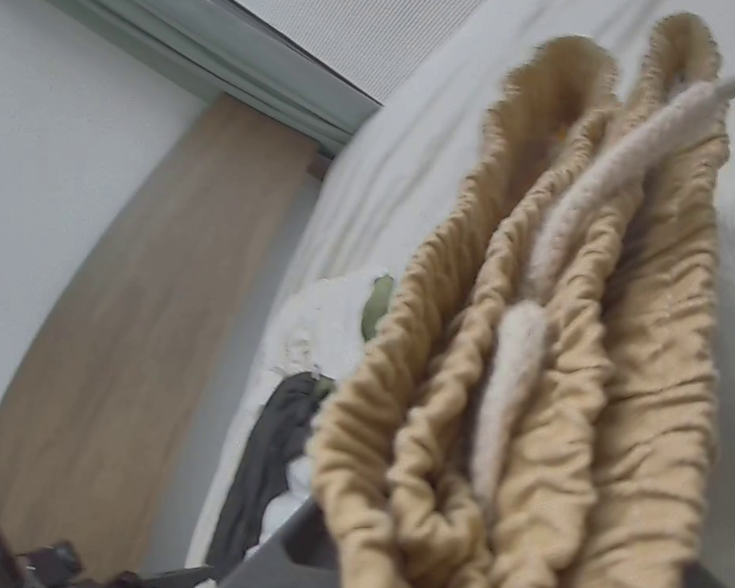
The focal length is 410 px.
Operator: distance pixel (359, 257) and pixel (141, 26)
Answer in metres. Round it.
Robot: About 1.17 m.
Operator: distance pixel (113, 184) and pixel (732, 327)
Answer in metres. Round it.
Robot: About 1.36 m.
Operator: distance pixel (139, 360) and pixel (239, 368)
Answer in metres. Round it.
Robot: About 0.24 m.
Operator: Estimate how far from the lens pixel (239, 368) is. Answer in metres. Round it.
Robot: About 1.08 m.
